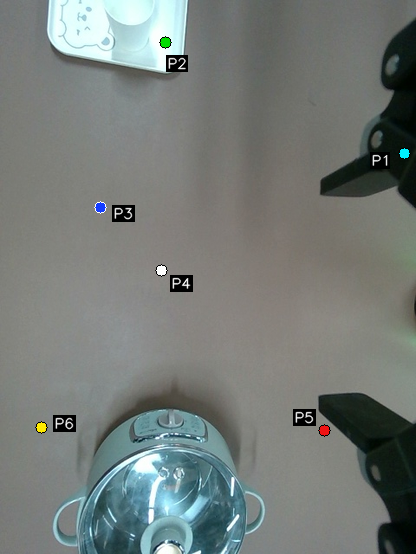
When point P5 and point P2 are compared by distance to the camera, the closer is point P2.
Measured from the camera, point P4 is 599 mm away.
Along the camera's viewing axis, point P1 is 90 mm out.
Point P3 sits 576 mm from the camera.
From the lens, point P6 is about 573 mm away.
